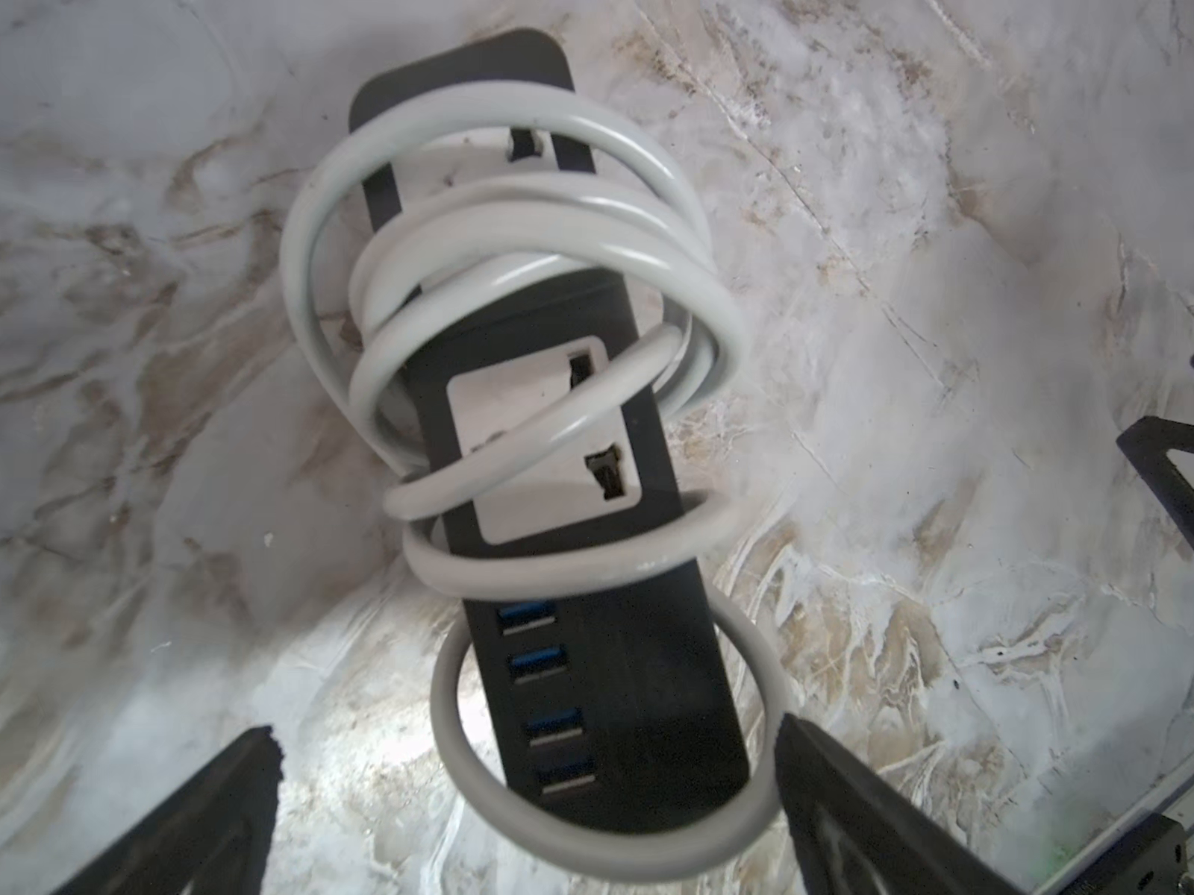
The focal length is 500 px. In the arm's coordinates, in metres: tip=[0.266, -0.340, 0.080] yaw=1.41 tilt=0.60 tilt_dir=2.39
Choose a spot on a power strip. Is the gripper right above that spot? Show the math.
Power strip: at (645, 680)
Going straight down, the gripper lands at: (525, 741)
Gap right in the image ≈ 0.022 m
Gap up in the image ≈ 0.011 m
Image right, in the arm's axes = (cos(yaw), sin(yaw)) = (cos(1.41), sin(1.41)) = (0.160, 0.987)
Image up, in the arm's axes = (-sin(yaw), cos(yaw)) = (-0.987, 0.160)
Move = gap right × image right + gap up × image up = 0.022 × (0.160, 0.987) + 0.011 × (-0.987, 0.160) = (-0.007, 0.023) m
Goal = tip + move = (0.266, -0.340) + (-0.007, 0.023) = (0.259, -0.317) m
Distance to move = √((-0.007)² + 0.023²) = 0.024 m
Lined up (within 0.02 m)? 0.024 ≥ 0.02, so no
